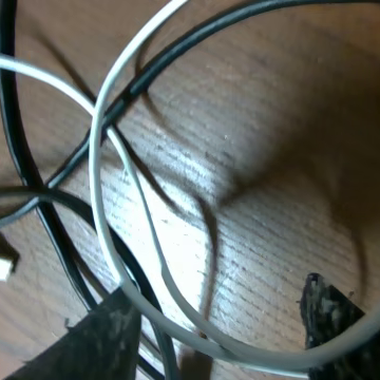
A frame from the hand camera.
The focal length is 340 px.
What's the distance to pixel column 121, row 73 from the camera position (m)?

About 0.120 m.

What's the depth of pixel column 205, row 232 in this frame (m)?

0.128 m, roughly.

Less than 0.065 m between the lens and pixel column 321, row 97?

No.

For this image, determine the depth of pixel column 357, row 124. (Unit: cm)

I'd estimate 10.3 cm.

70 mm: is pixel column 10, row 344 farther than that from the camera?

Yes.

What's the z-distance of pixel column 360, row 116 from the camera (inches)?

Somewhere near 4.0 in.

